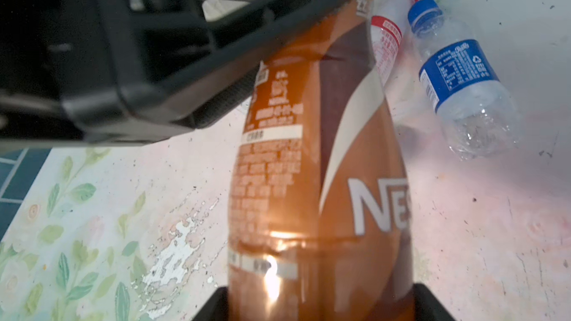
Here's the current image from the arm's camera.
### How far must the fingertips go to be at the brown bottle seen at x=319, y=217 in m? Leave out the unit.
0.045

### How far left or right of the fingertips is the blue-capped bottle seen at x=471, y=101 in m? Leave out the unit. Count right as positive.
+0.124

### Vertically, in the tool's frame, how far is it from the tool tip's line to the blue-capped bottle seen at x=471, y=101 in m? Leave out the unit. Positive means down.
-0.010

